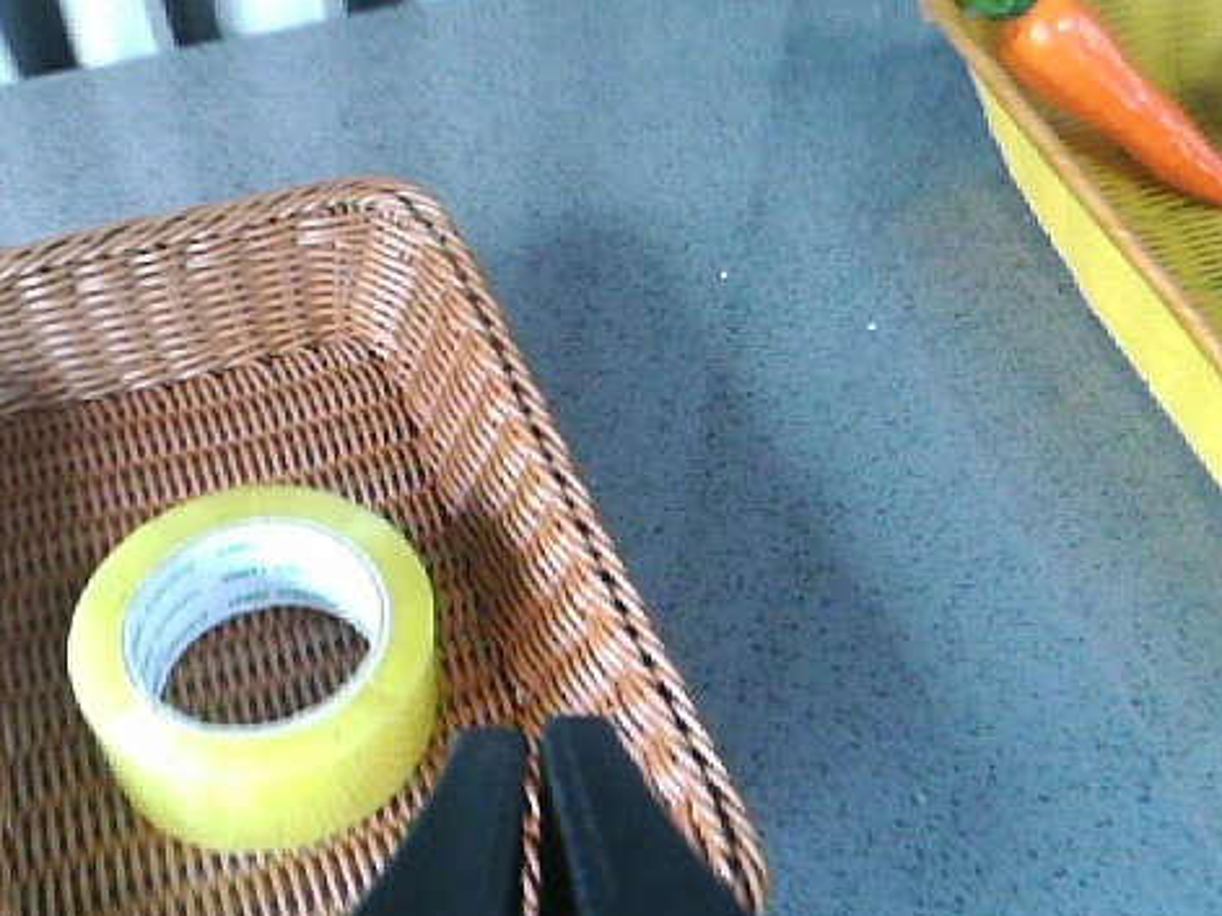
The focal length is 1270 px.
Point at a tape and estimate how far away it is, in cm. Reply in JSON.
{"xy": [291, 782], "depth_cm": 37.0}
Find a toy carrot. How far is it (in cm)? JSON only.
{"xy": [1059, 45], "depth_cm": 57.1}
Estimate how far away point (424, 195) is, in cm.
50.8
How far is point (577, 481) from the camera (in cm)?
42.4
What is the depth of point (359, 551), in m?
0.409
